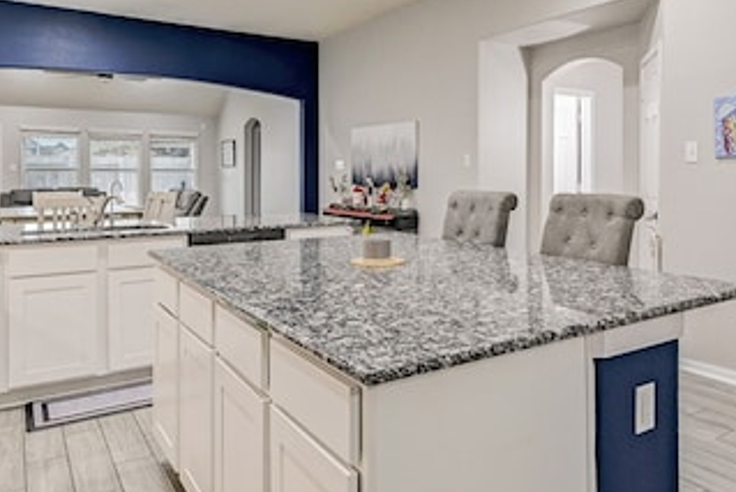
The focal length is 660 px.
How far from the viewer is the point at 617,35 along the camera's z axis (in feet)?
15.8

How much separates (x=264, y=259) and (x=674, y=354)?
1.51 meters

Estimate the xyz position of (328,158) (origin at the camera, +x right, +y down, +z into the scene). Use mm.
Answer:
(-431, -1025, 7576)

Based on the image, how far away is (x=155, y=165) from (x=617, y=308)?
10.7m

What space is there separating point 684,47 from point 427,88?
2.63m

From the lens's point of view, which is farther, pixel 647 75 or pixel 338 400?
pixel 647 75

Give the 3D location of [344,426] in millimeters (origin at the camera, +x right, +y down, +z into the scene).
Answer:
(-38, 332, 1254)

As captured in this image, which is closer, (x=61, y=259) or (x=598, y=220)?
(x=598, y=220)

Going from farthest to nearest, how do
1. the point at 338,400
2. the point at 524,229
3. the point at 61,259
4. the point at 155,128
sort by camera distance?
the point at 155,128 → the point at 524,229 → the point at 61,259 → the point at 338,400

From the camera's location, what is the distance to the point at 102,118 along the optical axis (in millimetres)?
10688

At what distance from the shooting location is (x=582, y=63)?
5.42 m

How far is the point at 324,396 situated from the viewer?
1331mm

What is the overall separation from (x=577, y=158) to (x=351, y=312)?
5.29 m

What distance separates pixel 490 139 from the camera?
536 cm

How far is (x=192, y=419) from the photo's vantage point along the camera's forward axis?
2.33m

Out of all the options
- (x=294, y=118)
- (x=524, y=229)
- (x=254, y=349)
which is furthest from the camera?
(x=294, y=118)

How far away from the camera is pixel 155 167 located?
37.2 ft

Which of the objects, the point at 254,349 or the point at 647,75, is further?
the point at 647,75

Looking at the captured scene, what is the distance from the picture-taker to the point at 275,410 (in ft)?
5.18

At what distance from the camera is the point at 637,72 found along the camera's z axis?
4.69 m

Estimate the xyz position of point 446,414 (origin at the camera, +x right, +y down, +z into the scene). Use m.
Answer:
(0.16, 0.33, 1.30)

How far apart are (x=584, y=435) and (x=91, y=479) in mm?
2111

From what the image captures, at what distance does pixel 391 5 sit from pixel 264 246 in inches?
157
